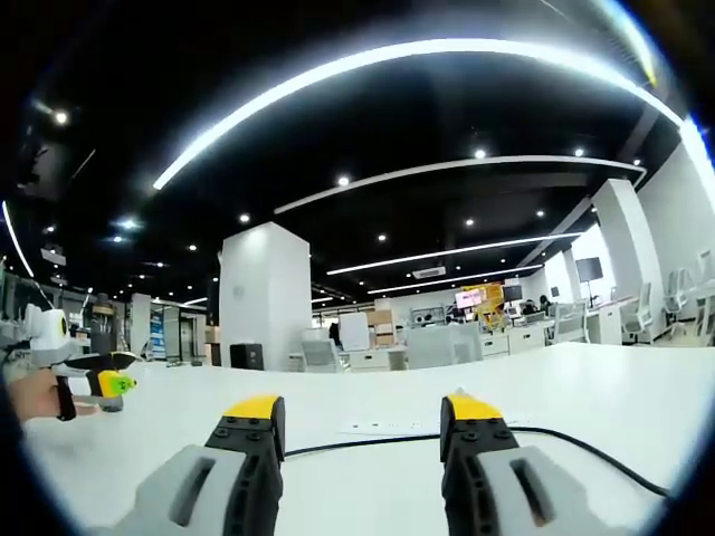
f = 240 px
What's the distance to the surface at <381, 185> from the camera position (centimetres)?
Roughly 296.3 cm.

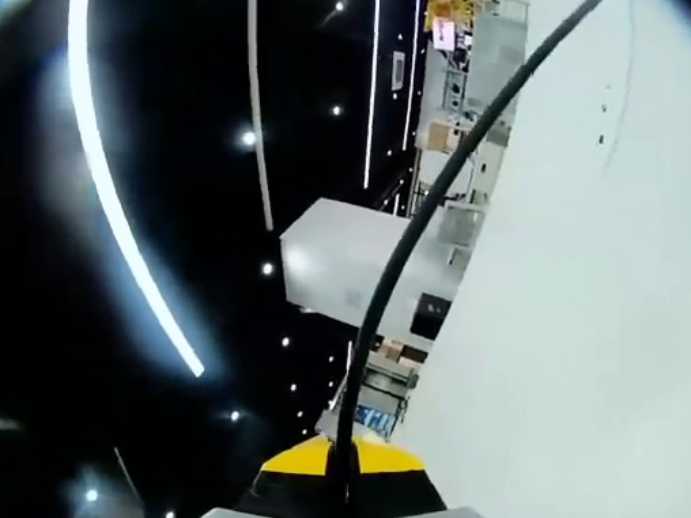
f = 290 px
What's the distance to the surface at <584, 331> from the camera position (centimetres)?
Roughly 15.7 cm.

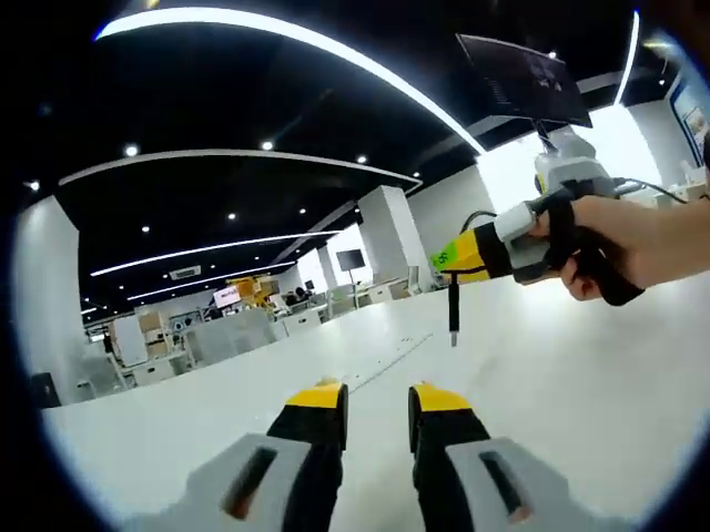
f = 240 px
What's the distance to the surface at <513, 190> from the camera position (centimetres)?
Roughly 385.9 cm.

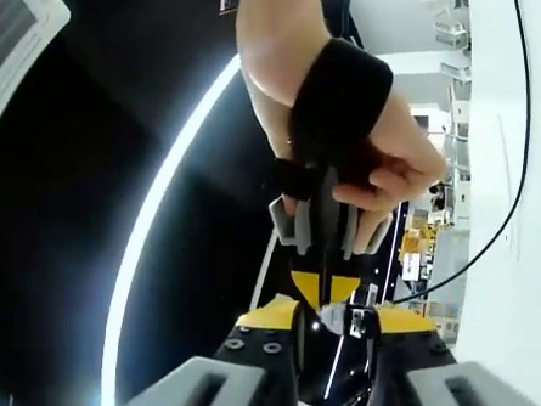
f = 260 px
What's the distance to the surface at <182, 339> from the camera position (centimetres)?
Roughly 230.6 cm.

